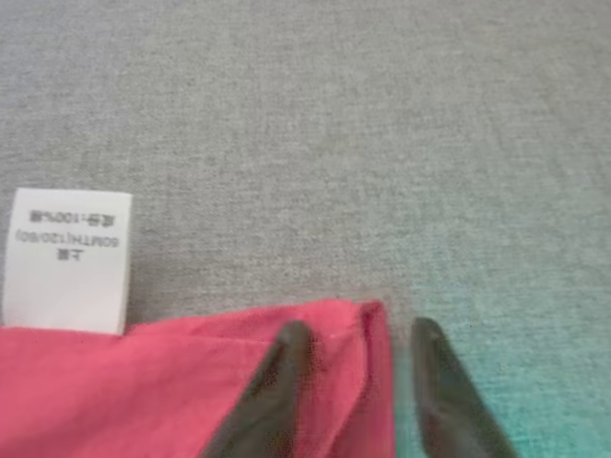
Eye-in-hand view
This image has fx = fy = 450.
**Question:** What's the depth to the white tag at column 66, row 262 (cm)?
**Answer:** 10.3

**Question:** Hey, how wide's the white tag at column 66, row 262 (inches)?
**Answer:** 1.1

